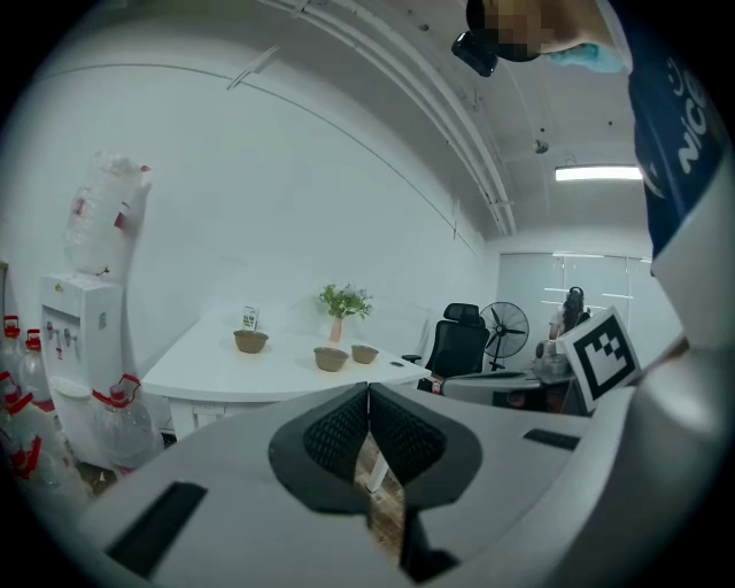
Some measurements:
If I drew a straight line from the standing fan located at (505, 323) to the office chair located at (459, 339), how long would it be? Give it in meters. 1.27 m
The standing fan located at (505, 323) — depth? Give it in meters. 2.09 m
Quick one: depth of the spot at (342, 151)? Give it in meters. 0.98 m
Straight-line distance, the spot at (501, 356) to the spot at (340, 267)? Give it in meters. 2.52 m
